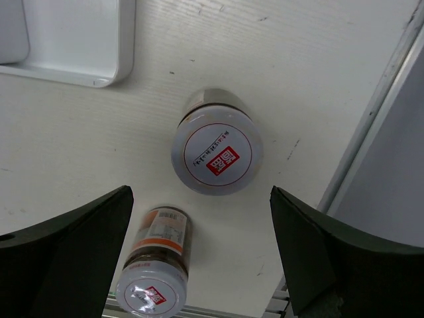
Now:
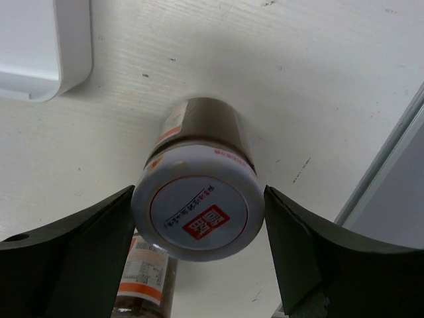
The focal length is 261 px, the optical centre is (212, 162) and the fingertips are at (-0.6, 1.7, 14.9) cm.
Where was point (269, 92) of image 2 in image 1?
[264, 85]
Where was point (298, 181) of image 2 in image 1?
[291, 159]
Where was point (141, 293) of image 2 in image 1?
[166, 245]
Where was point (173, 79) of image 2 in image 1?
[192, 75]
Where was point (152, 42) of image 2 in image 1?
[177, 48]
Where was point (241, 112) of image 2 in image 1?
[243, 100]
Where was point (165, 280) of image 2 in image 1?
[184, 240]
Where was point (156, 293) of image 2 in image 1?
[177, 246]
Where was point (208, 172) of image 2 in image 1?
[225, 120]
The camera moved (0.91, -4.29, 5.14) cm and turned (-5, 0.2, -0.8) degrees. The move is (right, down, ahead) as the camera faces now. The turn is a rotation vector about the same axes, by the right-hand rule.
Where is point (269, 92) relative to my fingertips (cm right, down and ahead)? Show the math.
Match in image 1: (264, 85)
Lens distortion: small
With the camera's turn undone = (264, 85) rotated by (5, -0.2, 0.8) degrees = (266, 60)
Parallax in y = 60 - 92 = -32 px
Pixels from centre = 60 - 162 = -102 px
Depth = (focal length · move down - pixels from centre · move ahead) / parallax = (261 · (-4.29) - (-102) · 5.14) / (-32) = (-1119.69 - (-524.28)) / (-32) = -595.41 / (-32) = 18.6 cm
Right of the camera = (x - centre x) · depth / focal length = (269 - 212) · 18.6 / 261 = 4.1 cm
Down from the camera = (y - centre y) · depth / focal length = (92 - 162) · 18.6 / 261 = -5.0 cm
From the fingertips = (right, down, depth) - fingertips = (4.1, -5.0, 18.6) - (-0.6, 1.7, 14.9) = (4.7, -6.7, 3.7) cm
Between the fingers? no
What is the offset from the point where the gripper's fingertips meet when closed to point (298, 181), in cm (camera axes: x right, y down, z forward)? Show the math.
Match in image 1: (291, 159)
Lens distortion: small
With the camera's turn undone = (291, 159) rotated by (5, -0.2, 0.8) degrees = (291, 137)
Parallax in y = 137 - 181 = -44 px
Pixels from centre = 137 - 162 = -25 px
Depth = (focal length · move down - pixels from centre · move ahead) / parallax = (261 · (-4.29) - (-25) · 5.14) / (-44) = (-1119.69 - (-128.5)) / (-44) = -991.19 / (-44) = 22.5 cm
Right of the camera = (x - centre x) · depth / focal length = (298 - 212) · 22.5 / 261 = 7.4 cm
Down from the camera = (y - centre y) · depth / focal length = (181 - 162) · 22.5 / 261 = 1.6 cm
From the fingertips = (right, down, depth) - fingertips = (7.4, 1.6, 22.5) - (-0.6, 1.7, 14.9) = (8.0, -0.1, 7.6) cm
Between the fingers? no
